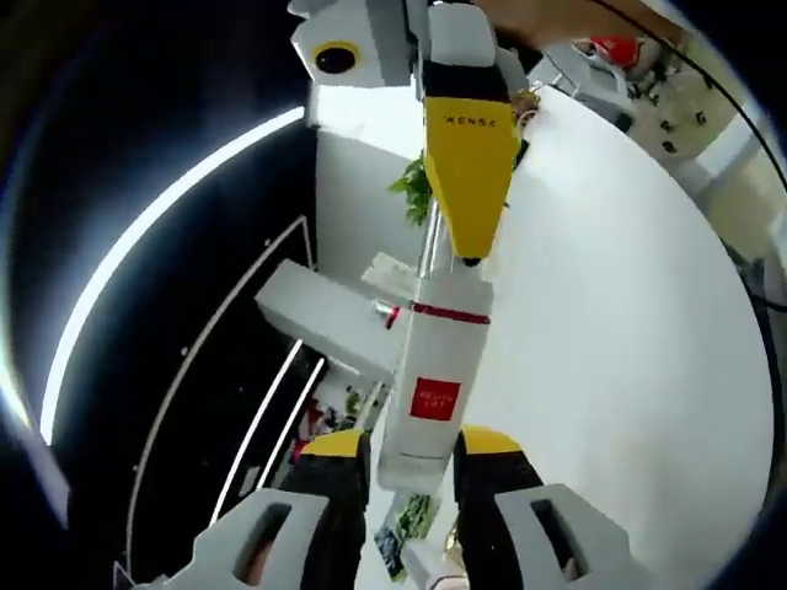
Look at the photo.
Looking at the picture, what's the actual width of the red square label at 428,387? Reply in plain English. The width of the red square label at 428,387 is 1.4 cm.
